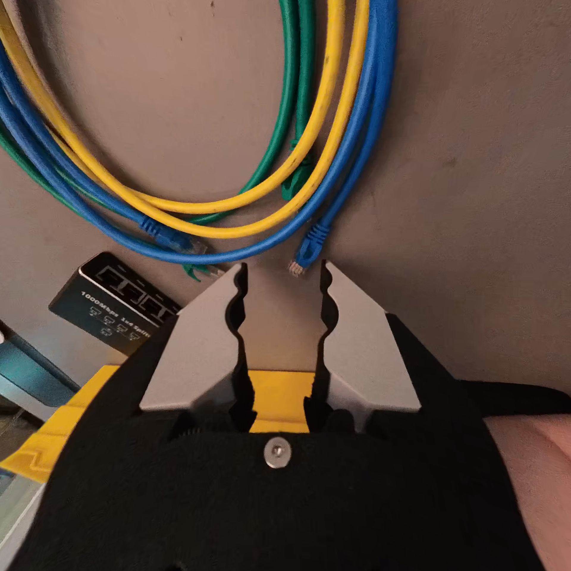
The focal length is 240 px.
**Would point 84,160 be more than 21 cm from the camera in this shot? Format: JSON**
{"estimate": false}

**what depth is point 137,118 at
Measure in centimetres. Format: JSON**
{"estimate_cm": 12}

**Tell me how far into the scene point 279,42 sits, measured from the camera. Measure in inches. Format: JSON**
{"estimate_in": 4}

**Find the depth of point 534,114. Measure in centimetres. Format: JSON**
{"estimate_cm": 10}

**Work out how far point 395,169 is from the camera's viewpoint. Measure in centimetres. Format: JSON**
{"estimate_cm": 12}

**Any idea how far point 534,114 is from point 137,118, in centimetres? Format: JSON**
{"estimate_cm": 18}

